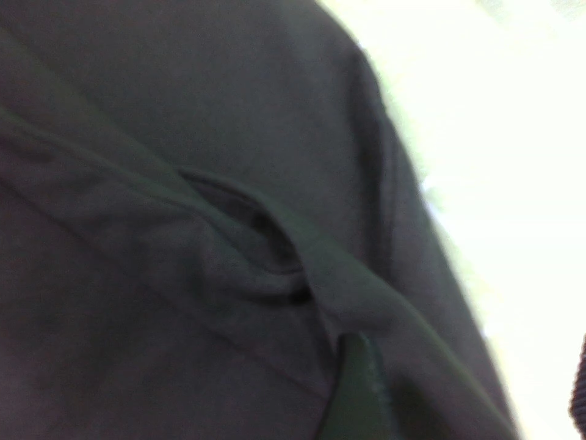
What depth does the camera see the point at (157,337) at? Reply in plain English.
The range from the camera to the point at (157,337) is 16.5 cm.
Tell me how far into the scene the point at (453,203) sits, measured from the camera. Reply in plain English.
The range from the camera to the point at (453,203) is 18.3 cm.
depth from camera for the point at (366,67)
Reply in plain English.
The z-distance from the camera to the point at (366,67) is 18.0 cm.
